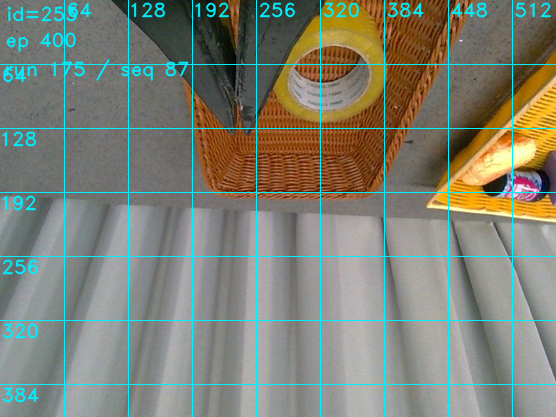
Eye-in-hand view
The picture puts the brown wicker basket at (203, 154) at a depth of 17 inches.
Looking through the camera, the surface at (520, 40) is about 14 inches away.
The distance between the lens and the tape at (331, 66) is 15 inches.
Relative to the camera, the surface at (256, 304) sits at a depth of 23 inches.
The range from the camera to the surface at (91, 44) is 15 inches.
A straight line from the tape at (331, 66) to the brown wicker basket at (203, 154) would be 7 inches long.
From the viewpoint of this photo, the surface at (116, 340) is 22 inches away.
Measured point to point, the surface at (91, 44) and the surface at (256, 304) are 17 inches apart.
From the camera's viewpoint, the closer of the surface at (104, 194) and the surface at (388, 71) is the surface at (388, 71).
